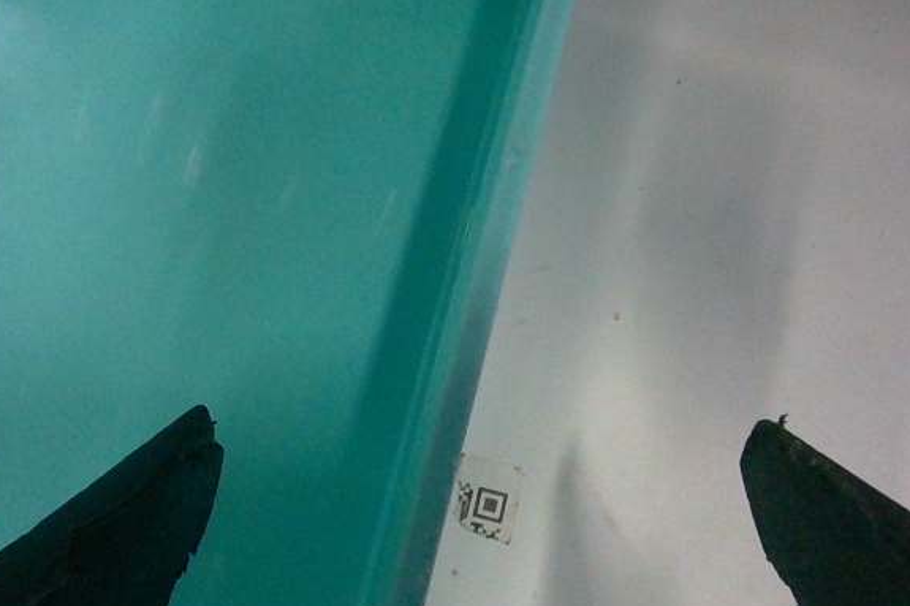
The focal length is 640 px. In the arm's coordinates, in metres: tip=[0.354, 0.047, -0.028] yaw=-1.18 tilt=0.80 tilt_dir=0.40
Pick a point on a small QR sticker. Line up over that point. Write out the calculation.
Small QR sticker: at (486, 500)
Going straight down, the gripper lands at: (459, 444)
Gap right in the image ≈ 0.006 m
Gap up in the image ≈ -0.013 m
Image right, in the arm's axes = (cos(yaw), sin(yaw)) = (cos(-1.18), sin(-1.18)) = (0.381, -0.925)
Image up, in the arm's axes = (-sin(yaw), cos(yaw)) = (0.925, 0.381)
Move = gap right * image right + gap up * image up = 0.006 * (0.381, -0.925) + (-0.013) * (0.925, 0.381) = (-0.010, -0.011) m
Goal = tip + move = (0.354, 0.047) + (-0.010, -0.011) = (0.344, 0.036) m
Length of the move = sqrt((-0.010)^2 + (-0.011)^2) = 0.015 m
Lined up before the move (within 0.02 m)? 0.015 < 0.02, so yes
